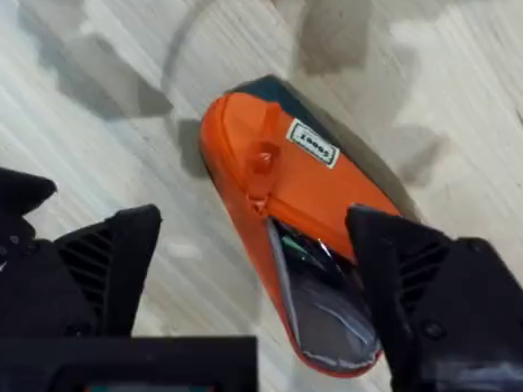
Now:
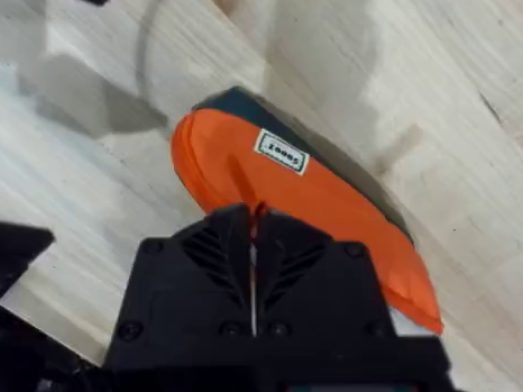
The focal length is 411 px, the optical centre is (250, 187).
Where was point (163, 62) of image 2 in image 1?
[202, 41]
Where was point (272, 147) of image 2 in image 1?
[303, 137]
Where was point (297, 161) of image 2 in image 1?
[328, 154]
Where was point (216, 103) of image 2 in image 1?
[250, 89]
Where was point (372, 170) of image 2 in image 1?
[398, 175]
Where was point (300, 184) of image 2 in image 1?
[328, 177]
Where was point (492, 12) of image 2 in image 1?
out of view
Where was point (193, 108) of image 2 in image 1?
[227, 91]
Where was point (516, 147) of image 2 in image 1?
out of view
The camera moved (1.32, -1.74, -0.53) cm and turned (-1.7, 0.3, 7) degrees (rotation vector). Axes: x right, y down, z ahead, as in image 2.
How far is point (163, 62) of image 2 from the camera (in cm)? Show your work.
Same point in image 1: (202, 41)
Lens distortion: small
With the camera's turn undone = (202, 41) rotated by (1.7, -0.3, -7) degrees = (181, 34)
Disparity in y = 34 - 62 = -28 px
Pixels from centre = 34 - 187 = -153 px
Depth = (focal length · move down - pixels from centre · move ahead) / disparity = (411 · (-1.74) - (-153) · (-0.53)) / (-28) = (-715.14 - 81.09) / (-28) = -796.23 / (-28) = 28.4 cm
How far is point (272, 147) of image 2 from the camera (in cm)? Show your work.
Same point in image 1: (303, 137)
Lens distortion: small
With the camera's turn undone = (303, 137) rotated by (1.7, -0.3, -7) degrees = (294, 119)
Disparity in y = 119 - 147 = -28 px
Pixels from centre = 119 - 187 = -68 px
Depth = (focal length · move down - pixels from centre · move ahead) / disparity = (411 · (-1.74) - (-68) · (-0.53)) / (-28) = (-715.14 - 36.04) / (-28) = -751.18 / (-28) = 26.8 cm
